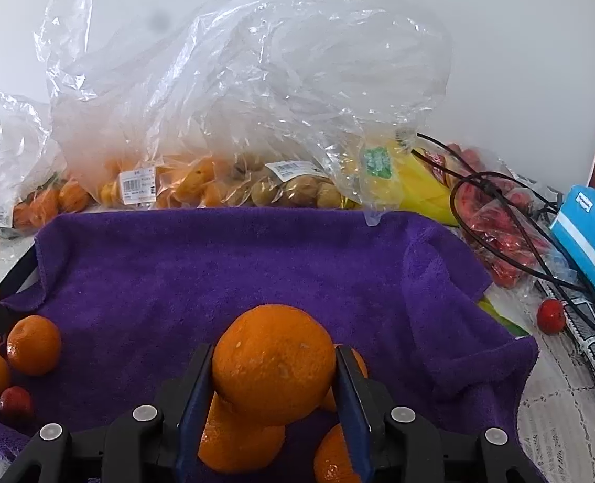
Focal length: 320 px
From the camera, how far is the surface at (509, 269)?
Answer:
21.9 centimeters
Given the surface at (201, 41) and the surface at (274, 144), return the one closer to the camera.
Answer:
the surface at (201, 41)
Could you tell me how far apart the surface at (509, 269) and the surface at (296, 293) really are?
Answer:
17.3 centimeters
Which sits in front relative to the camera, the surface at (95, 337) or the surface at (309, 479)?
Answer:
the surface at (309, 479)
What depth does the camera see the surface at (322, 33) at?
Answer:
18.7 centimeters
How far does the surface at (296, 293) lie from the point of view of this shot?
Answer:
21.7 centimeters
